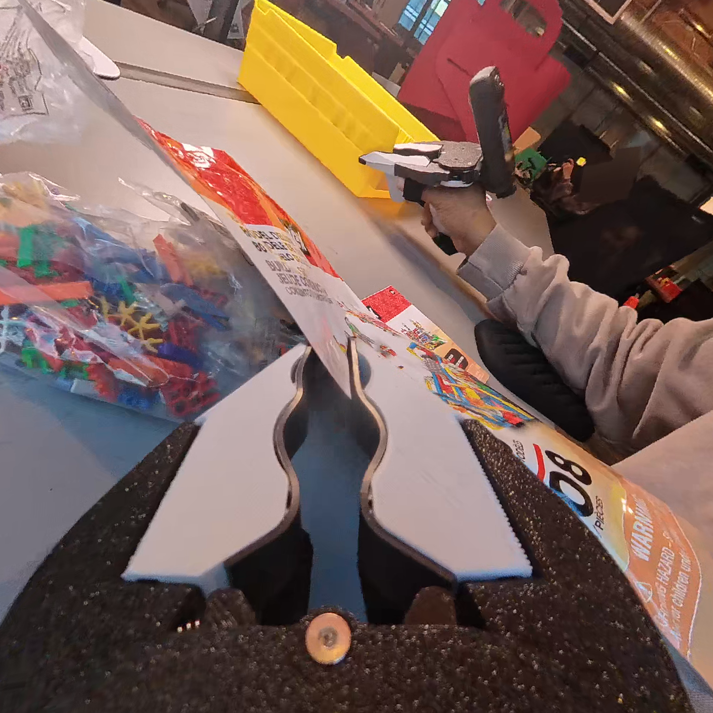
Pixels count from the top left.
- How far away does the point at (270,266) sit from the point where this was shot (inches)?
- ~5.9 inches
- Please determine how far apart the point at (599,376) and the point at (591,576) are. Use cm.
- ~47.8 centimetres
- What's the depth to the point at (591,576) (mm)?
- ~63 millimetres
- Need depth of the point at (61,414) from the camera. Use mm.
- ~160 millimetres
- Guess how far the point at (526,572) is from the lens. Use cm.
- ~6.3 centimetres
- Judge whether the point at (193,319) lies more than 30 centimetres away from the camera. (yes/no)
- No
